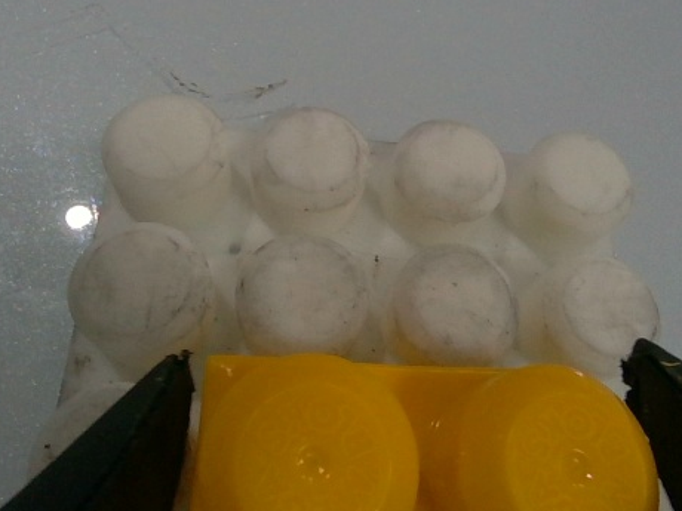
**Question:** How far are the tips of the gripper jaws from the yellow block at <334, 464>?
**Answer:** approx. 0.036 m

